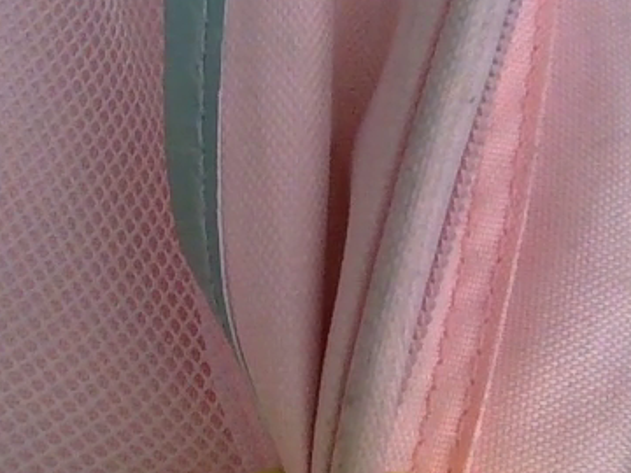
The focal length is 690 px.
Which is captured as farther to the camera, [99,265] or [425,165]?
[99,265]

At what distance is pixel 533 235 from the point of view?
0.307ft

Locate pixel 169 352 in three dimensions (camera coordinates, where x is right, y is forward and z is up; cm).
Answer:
(-2.3, 11.1, -1.9)

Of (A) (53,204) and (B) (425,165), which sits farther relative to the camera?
(A) (53,204)

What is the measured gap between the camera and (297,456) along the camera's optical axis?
0.263 feet

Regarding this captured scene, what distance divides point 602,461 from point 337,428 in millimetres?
39

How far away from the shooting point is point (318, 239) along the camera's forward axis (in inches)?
3.32

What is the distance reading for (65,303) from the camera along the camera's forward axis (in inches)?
4.48

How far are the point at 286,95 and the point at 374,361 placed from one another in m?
0.034

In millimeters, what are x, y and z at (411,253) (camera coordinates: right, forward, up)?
(11, 76, -2)

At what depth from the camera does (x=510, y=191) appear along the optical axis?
0.093 meters

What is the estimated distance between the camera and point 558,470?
89 millimetres

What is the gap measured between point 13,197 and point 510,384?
0.285 ft

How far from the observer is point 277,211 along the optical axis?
84 millimetres

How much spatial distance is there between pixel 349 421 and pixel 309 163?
31 mm

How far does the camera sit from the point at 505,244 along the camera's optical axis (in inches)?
3.65

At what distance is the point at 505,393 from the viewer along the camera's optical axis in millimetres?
90

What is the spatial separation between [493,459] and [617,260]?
0.032m

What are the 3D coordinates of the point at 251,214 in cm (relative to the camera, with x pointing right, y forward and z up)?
(-0.8, 8.6, 0.3)
